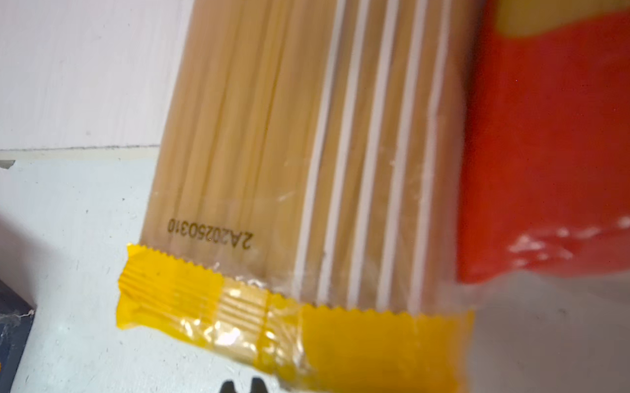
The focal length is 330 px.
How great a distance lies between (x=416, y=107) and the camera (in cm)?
7.6

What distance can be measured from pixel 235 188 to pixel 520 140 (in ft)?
0.186

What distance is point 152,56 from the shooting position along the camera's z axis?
13.2 centimetres

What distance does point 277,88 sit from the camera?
8.2 centimetres

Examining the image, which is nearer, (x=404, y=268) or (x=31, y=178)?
(x=404, y=268)

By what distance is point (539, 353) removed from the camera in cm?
14.0

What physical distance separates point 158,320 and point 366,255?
54 millimetres

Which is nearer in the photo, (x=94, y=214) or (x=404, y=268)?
(x=404, y=268)

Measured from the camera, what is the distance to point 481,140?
7.7 centimetres

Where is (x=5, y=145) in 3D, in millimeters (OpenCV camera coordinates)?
(-170, -28, 151)

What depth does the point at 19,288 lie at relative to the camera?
0.693 feet

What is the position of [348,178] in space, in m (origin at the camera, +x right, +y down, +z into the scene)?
(0.006, -0.003, 0.073)

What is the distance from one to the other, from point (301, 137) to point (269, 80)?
18 millimetres

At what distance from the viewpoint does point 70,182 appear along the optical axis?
0.218m

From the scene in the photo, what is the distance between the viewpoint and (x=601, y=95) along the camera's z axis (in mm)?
65

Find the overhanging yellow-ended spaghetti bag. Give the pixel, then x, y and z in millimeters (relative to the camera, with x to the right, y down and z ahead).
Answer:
[275,170], at (-10, -6, 77)

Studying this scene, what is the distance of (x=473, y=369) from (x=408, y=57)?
11.9cm

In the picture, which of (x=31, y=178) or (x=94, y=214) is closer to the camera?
(x=94, y=214)
